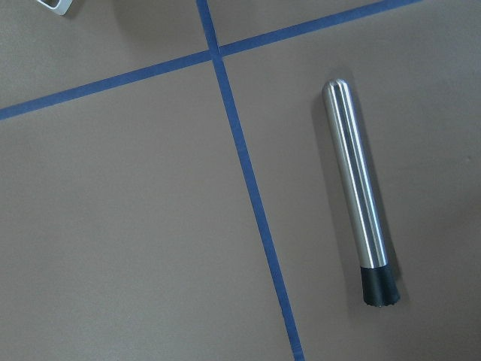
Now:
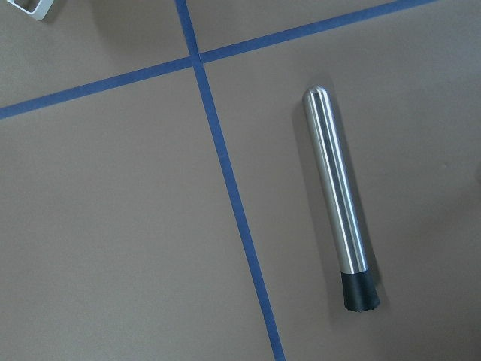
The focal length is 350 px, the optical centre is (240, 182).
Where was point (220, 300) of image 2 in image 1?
[238, 293]
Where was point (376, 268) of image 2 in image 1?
[395, 263]
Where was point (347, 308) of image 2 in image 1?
[366, 303]
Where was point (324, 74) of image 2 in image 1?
[344, 67]
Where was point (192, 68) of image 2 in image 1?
[211, 62]
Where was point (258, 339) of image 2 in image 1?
[276, 332]
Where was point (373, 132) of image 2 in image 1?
[393, 125]
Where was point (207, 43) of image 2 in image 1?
[226, 37]
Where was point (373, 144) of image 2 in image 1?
[394, 138]
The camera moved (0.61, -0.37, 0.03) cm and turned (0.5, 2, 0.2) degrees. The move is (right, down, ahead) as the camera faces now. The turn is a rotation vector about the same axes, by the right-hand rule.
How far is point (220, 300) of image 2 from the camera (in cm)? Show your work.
In image 1: (238, 293)
Lens distortion: small
Without the rotation = (238, 293) rotated by (-0.5, -2, -0.2) degrees = (226, 296)
Disparity in x = 226 - 220 = 6 px, too small to triangulate
Depth ≈ 34.0 cm
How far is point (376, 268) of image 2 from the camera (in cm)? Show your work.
In image 1: (395, 263)
Lens distortion: small
Without the rotation = (395, 263) rotated by (-0.5, -2, -0.2) degrees = (381, 264)
Disparity in x = 381 - 376 = 5 px, too small to triangulate
Depth ≈ 34.4 cm
